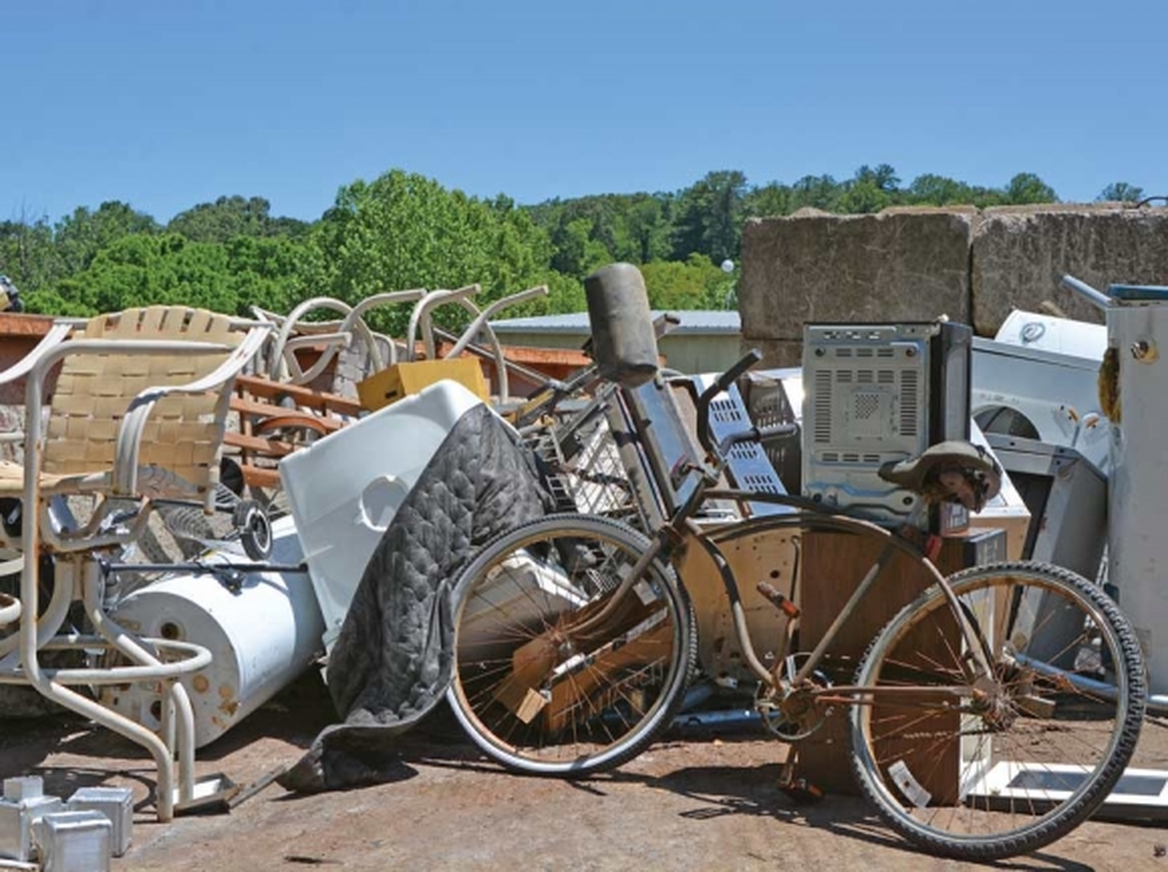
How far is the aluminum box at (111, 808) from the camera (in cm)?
401.6
